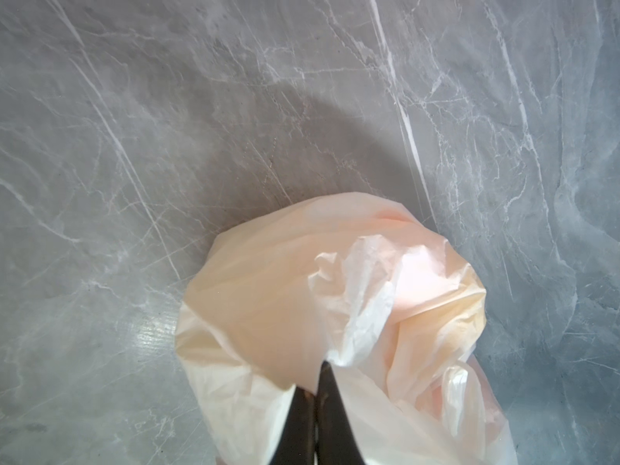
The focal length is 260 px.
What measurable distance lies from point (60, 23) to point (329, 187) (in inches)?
7.55

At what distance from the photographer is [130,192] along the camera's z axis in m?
0.182

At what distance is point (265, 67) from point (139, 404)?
0.853 feet

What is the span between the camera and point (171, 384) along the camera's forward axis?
21.4cm

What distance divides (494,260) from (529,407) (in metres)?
0.219

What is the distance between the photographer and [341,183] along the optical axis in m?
0.218

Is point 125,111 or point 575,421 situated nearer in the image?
point 125,111

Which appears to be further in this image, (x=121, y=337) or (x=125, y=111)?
(x=121, y=337)

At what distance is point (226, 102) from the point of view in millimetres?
185

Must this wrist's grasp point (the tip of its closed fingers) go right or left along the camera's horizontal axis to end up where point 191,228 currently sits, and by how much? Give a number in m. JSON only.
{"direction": "left", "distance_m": 0.089}

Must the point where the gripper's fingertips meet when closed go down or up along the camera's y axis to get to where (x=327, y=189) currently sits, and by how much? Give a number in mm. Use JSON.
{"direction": "up", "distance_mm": 83}

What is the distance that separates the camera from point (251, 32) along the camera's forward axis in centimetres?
18.1

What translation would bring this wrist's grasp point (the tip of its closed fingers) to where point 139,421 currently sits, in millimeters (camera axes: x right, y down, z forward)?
(-137, 91, 119)

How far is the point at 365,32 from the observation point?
0.200 m

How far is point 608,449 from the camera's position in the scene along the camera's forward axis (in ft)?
1.368

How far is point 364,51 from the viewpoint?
20.2 centimetres

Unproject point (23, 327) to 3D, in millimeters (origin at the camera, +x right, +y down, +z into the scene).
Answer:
(-192, 60, 181)

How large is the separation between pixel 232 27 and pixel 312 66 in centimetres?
5.9

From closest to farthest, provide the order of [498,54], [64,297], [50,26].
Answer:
1. [50,26]
2. [64,297]
3. [498,54]

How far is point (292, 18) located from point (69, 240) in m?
0.210

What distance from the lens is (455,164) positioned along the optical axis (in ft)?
0.797

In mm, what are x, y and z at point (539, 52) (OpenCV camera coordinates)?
(223, -164, 243)

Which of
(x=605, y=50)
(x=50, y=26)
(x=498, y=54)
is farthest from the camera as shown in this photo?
(x=605, y=50)

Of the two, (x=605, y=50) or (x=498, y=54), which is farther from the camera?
(x=605, y=50)

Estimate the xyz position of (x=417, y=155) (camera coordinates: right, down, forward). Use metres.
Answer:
(0.097, -0.065, 0.231)

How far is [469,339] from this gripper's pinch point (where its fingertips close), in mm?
132

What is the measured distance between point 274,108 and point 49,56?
0.440 ft
